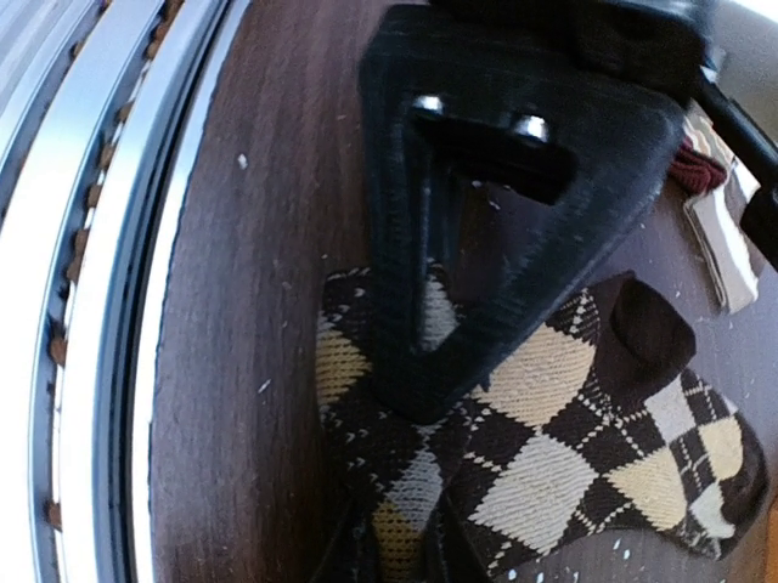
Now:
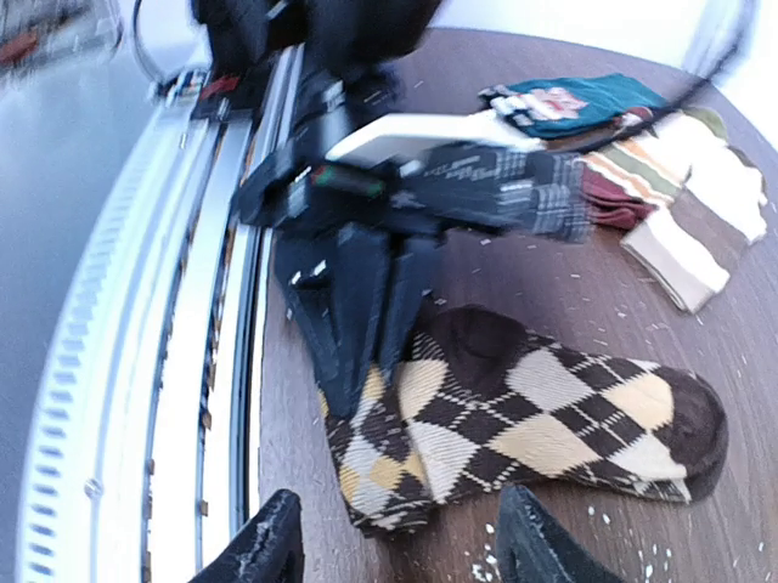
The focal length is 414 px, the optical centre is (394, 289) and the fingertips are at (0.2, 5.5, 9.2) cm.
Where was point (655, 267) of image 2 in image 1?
[711, 248]
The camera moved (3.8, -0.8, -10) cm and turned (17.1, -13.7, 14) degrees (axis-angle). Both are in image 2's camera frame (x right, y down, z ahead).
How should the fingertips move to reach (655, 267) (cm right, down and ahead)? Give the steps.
Same point in image 1: (711, 248)
Lens distortion: too large to triangulate
Estimated depth ≈ 24.9 cm
Right of the camera ≈ 18.2 cm
Down from the camera ≈ -1.5 cm
From the fingertips = (right, down, depth) - fingertips = (18.2, -1.5, 24.9) - (0.2, 5.5, 9.2) = (18.0, -7.0, 15.7) cm
Would closing now pinch that exact spot? no
